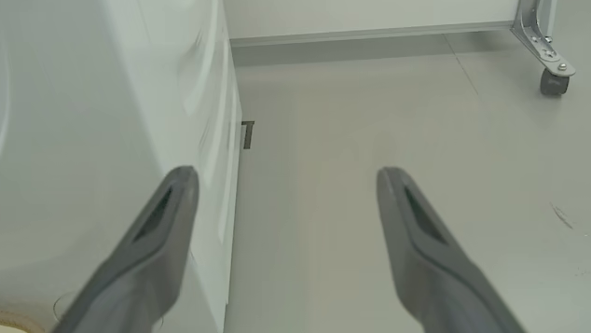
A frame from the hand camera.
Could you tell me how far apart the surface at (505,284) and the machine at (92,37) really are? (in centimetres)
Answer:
roughly 52.3 cm
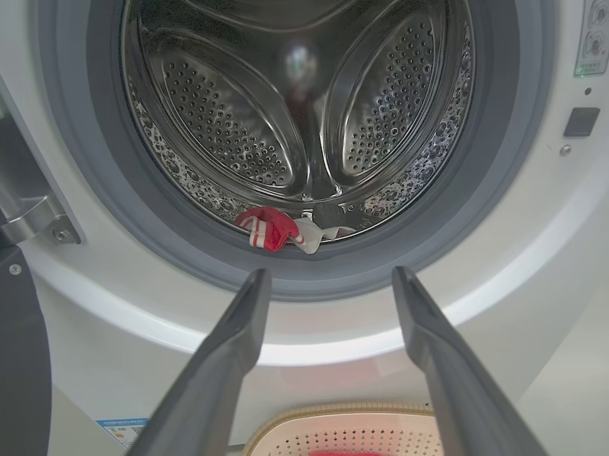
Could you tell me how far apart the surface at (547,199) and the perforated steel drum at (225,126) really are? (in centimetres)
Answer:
roughly 45.0 cm
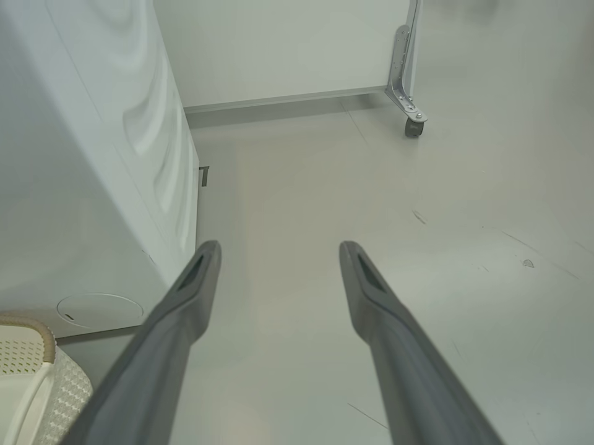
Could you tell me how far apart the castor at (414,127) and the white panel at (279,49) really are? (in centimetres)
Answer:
roughly 39.3 cm
